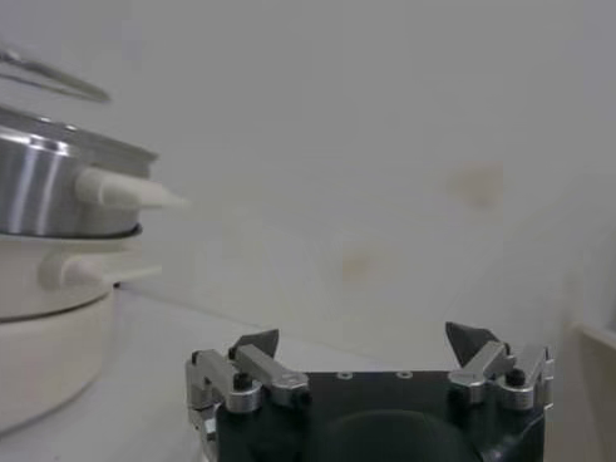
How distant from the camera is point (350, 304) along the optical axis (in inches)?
26.89

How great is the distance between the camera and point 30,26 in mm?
677

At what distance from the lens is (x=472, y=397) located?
144 mm

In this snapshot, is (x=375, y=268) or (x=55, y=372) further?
(x=375, y=268)

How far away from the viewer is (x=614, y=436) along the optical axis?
61.0cm

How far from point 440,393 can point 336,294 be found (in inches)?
21.03

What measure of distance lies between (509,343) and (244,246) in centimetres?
48.0

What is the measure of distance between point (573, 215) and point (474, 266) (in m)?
0.20

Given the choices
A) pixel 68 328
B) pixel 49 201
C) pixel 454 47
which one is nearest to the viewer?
pixel 49 201

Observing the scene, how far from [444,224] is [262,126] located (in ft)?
1.11

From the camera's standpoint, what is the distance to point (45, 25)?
0.68 metres

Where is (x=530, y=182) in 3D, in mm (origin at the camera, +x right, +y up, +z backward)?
(374, 82, -668)

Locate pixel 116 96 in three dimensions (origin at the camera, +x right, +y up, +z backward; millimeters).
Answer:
(-298, 211, -682)

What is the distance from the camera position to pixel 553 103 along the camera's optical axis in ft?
2.16

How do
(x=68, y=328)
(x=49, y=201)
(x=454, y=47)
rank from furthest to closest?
1. (x=454, y=47)
2. (x=68, y=328)
3. (x=49, y=201)

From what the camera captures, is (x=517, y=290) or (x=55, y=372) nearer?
(x=55, y=372)

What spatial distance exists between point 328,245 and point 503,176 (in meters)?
0.32

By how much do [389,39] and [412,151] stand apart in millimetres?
182

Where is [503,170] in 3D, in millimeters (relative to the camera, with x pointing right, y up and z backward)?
(327, 102, -667)

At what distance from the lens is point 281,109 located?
0.68 metres

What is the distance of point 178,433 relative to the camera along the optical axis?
353 millimetres

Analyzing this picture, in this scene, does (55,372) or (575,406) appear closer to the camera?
(55,372)

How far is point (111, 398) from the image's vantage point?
381 millimetres
